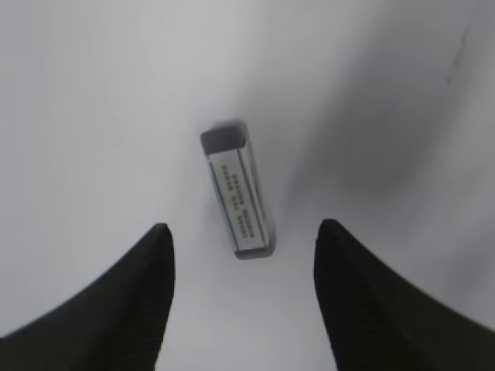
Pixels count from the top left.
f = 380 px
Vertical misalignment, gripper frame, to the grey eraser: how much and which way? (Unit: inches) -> up by 0.2 inches
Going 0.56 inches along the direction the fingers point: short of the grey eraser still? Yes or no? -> yes
